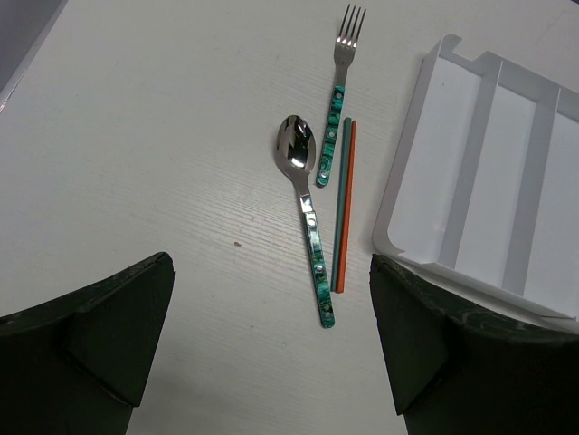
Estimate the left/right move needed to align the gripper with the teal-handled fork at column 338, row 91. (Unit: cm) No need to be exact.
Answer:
With respect to the gripper tips, the lateral displacement of the teal-handled fork at column 338, row 91 is 7cm to the right.
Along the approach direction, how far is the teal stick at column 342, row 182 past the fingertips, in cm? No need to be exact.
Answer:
Projected onto the approach axis, the distance from the fingertips to the teal stick at column 342, row 182 comes to 19cm.
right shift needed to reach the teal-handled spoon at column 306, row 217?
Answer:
Yes
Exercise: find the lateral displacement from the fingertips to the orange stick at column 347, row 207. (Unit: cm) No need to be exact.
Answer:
The lateral move that lines the hand up with the orange stick at column 347, row 207 is 7cm to the right.
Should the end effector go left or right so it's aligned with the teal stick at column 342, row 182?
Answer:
The teal stick at column 342, row 182 lies to the gripper's right.
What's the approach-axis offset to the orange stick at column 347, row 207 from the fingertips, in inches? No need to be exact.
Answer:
The axial distance from the jaws to the orange stick at column 347, row 207 is 7in.
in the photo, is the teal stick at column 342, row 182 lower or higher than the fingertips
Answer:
The teal stick at column 342, row 182 is higher in the photo.
